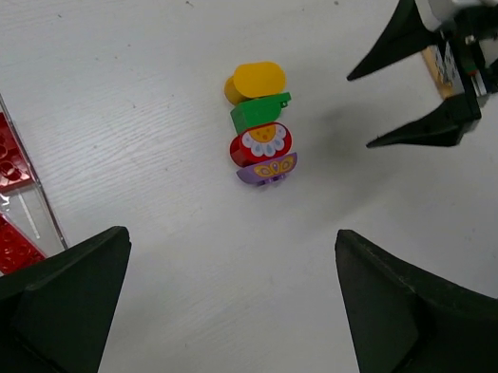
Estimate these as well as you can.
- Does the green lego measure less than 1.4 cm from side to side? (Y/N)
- N
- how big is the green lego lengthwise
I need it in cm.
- 7.0 cm
